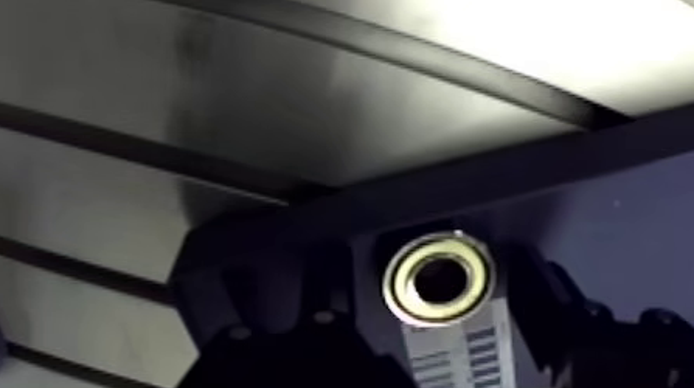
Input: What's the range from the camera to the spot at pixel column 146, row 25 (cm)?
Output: Looks like 15.4 centimetres.
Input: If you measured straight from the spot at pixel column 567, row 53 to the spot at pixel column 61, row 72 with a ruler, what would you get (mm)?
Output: Close to 147 millimetres.
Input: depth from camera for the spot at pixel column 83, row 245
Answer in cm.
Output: About 18.4 centimetres.
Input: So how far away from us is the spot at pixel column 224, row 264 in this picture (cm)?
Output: The camera is 15.4 centimetres from the spot at pixel column 224, row 264.
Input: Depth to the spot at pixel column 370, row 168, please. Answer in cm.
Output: The spot at pixel column 370, row 168 sits about 17.5 centimetres away.
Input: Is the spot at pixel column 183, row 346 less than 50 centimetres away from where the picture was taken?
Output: Yes.
